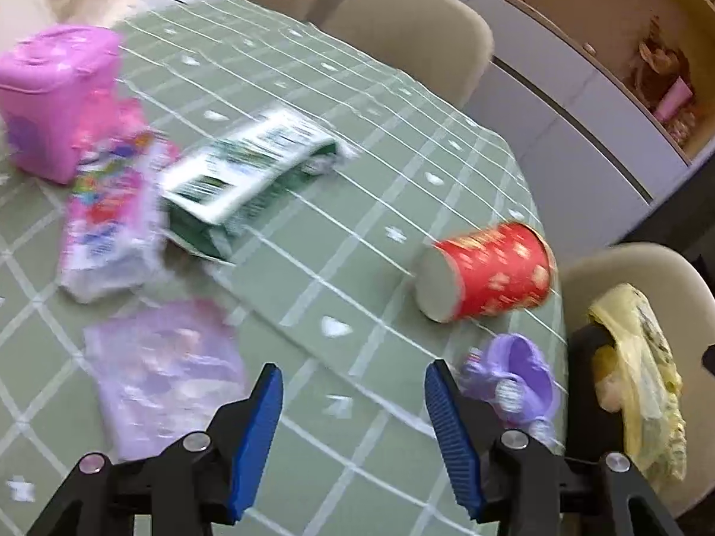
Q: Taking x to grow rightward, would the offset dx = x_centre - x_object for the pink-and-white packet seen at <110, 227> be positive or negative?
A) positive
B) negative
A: A
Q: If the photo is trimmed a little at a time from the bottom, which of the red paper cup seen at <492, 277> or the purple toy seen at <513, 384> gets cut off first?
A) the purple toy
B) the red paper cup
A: A
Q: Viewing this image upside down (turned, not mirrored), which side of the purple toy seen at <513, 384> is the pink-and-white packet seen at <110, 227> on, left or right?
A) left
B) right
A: B
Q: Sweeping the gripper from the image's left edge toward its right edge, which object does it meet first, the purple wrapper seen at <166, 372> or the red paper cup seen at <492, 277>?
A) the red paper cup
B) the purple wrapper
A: B
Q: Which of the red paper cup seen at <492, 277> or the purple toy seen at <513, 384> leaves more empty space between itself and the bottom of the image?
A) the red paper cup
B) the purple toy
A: A
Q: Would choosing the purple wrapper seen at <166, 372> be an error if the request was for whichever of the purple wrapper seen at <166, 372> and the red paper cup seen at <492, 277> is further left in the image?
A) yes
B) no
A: B
